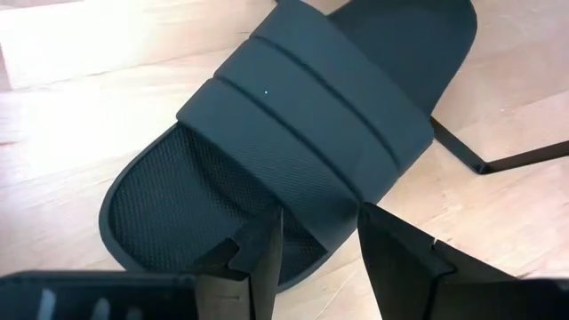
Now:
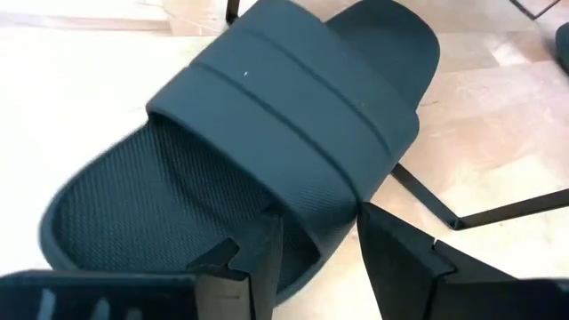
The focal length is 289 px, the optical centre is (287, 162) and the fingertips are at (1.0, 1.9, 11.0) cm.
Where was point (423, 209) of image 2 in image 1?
[445, 153]
